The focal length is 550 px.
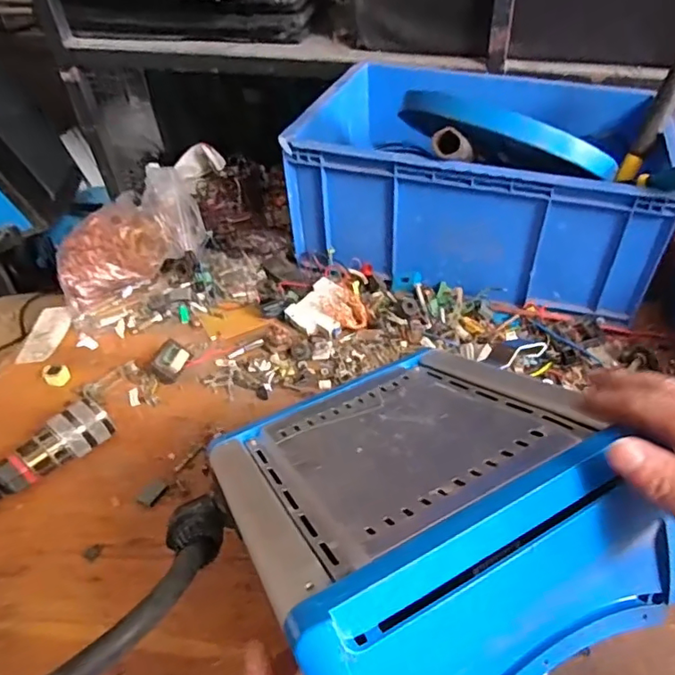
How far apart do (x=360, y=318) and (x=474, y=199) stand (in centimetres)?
19.8

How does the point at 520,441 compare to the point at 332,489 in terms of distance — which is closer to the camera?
the point at 520,441

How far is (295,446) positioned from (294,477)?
0.126ft

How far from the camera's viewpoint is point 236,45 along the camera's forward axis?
38.50 inches

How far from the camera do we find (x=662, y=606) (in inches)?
11.27

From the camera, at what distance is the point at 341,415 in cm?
42.0

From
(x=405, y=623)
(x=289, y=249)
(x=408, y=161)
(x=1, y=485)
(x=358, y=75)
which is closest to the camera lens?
(x=405, y=623)

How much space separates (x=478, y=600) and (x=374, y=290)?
0.528 m

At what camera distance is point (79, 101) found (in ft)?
3.521

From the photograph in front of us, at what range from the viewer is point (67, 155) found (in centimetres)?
140.0

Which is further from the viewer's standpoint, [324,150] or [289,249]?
[289,249]

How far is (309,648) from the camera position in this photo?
21.2 centimetres

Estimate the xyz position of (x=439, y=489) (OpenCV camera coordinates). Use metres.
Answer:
(0.057, 0.083, 0.283)

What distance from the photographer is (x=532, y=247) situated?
654mm

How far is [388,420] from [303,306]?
352mm

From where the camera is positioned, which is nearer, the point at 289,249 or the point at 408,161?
the point at 408,161

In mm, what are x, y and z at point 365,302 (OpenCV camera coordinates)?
(42, -40, 718)

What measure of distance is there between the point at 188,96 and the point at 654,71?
127.3cm

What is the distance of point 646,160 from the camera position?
0.680m

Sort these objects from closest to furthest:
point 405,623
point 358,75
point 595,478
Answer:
point 405,623 → point 595,478 → point 358,75

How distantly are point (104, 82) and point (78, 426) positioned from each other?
3.911 ft

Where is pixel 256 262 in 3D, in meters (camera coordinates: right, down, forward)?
(-0.102, -0.096, 0.783)

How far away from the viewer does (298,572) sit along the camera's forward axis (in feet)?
0.816
